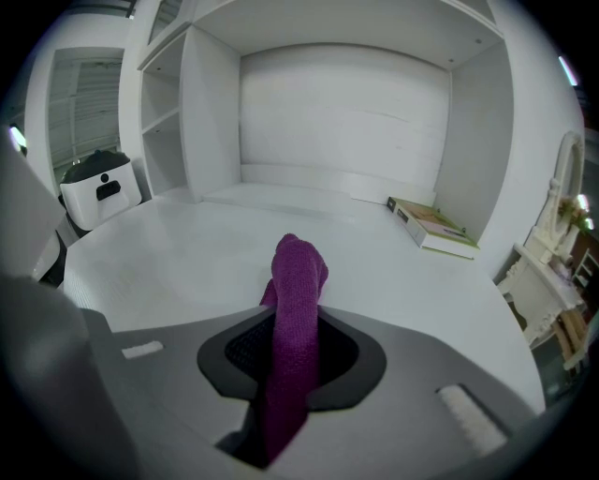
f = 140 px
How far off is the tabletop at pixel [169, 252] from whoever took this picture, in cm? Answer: 17.2 cm
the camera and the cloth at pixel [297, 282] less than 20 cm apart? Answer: yep
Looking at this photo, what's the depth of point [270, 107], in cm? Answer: 37.3 cm
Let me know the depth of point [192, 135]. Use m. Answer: 0.263 m
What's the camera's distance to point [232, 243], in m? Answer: 0.203 m
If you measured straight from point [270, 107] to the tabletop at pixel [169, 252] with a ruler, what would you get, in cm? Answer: 50.7 cm
